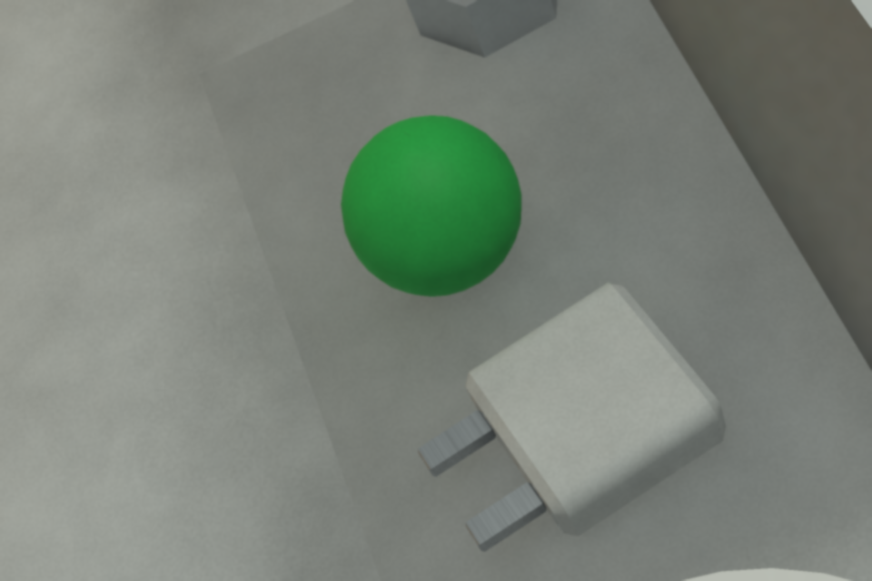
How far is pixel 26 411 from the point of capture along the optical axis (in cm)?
38.5

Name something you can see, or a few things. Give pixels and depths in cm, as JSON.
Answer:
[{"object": "ball", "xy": [431, 205], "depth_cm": 33.5}]

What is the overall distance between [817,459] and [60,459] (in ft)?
0.60

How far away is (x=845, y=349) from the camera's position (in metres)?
0.33

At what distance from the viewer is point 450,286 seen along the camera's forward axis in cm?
34.7

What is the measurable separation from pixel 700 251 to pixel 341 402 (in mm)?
92

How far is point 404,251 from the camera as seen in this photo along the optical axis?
339 mm

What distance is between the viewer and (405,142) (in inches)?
13.40

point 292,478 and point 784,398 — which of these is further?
point 292,478

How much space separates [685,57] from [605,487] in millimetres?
128

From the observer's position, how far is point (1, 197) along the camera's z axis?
1.410ft

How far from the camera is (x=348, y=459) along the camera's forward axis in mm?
350

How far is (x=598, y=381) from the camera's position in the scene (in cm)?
32.3

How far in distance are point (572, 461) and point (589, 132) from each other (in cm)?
10.3

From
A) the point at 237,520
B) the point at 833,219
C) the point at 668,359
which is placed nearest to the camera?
the point at 833,219

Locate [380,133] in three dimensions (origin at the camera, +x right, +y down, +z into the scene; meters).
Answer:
(-0.013, -0.036, 0.350)

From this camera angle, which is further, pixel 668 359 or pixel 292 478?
pixel 292 478

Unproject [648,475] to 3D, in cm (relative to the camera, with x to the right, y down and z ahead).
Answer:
(4.5, 3.9, 31.6)
